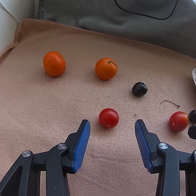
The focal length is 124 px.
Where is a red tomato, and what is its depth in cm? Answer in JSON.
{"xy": [109, 118], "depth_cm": 14.3}
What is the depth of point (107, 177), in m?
0.109
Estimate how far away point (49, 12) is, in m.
0.239
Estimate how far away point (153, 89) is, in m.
0.221
